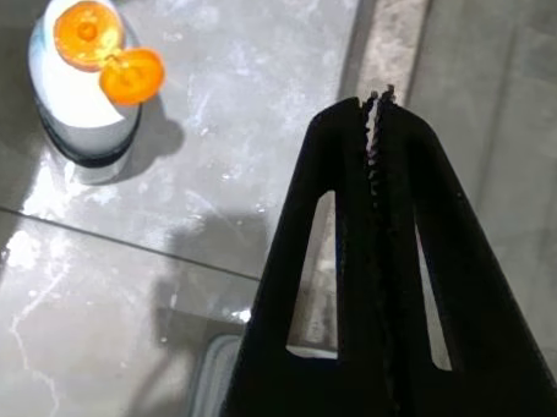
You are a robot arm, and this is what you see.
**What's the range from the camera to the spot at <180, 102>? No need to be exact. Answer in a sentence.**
It's about 65 cm away.

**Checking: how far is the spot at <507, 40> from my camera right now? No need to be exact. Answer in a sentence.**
That's 71 cm.

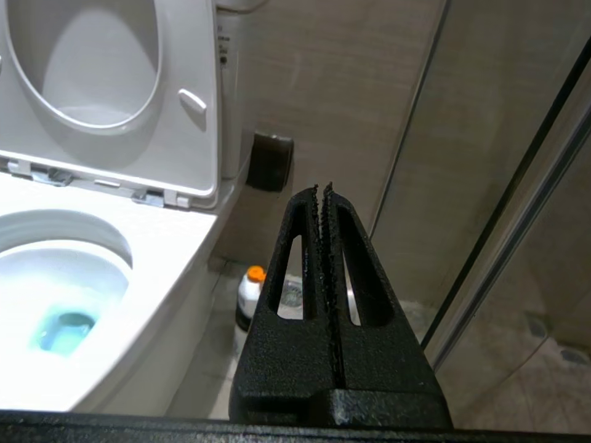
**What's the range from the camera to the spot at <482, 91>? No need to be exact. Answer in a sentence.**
It's about 77 cm away.

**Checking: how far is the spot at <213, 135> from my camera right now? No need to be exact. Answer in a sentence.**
That's 58 cm.

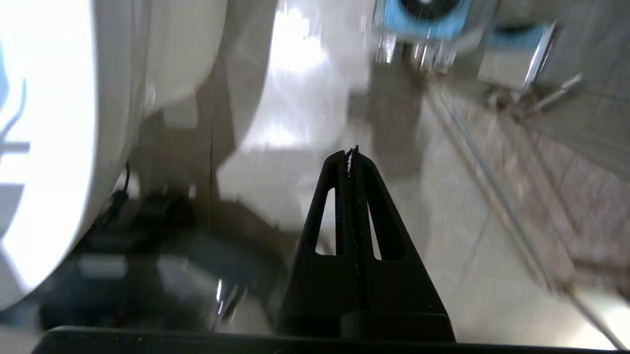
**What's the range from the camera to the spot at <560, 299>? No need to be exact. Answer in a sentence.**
It's about 70 cm away.

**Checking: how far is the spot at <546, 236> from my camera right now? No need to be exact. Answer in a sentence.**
That's 64 cm.

